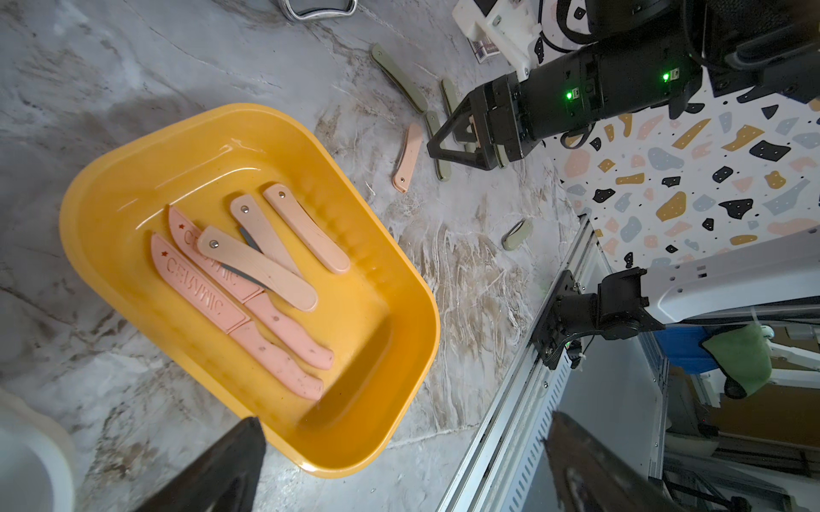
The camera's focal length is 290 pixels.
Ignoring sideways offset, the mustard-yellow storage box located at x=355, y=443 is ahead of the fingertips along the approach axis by 7cm.
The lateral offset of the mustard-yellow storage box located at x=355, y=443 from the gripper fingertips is 4cm left.
